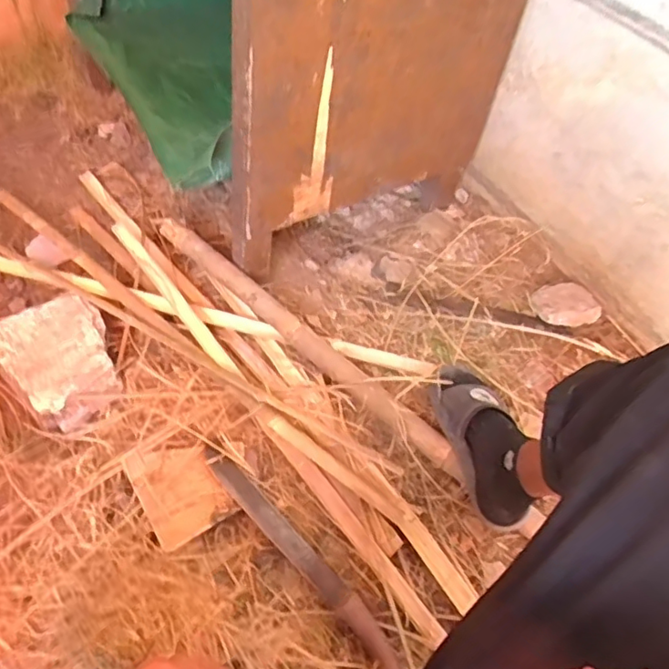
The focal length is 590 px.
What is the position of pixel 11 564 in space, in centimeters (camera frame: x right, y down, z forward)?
(-42.3, 30.1, 77.2)

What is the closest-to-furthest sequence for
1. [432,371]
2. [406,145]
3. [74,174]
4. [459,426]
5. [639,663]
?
[639,663]
[459,426]
[432,371]
[406,145]
[74,174]

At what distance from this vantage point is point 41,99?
139.7 centimetres

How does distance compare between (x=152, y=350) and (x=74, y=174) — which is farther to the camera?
(x=74, y=174)

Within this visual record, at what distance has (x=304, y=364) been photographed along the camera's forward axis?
96.6cm

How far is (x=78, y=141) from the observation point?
133.3cm

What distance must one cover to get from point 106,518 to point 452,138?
2.994 feet

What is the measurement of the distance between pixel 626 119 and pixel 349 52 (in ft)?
1.510

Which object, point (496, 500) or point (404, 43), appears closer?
point (496, 500)

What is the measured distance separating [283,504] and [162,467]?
0.602 feet

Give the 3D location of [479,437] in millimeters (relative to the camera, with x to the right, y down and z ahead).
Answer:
(204, 145, 836)

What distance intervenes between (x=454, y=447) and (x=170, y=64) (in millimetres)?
921

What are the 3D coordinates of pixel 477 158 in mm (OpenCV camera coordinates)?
(311, -384, 1289)

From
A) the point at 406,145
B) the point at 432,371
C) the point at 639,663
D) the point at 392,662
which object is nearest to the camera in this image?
the point at 639,663

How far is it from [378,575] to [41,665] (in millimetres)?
425

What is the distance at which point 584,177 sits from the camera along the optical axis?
40.29 inches

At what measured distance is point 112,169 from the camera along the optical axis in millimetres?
1257

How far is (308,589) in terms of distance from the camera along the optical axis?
2.641 ft

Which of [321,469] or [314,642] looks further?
[321,469]

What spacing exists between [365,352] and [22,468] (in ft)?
1.813

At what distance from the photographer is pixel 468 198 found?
134.9cm

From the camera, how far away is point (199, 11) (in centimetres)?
146.8

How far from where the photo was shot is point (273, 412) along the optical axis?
2.908ft
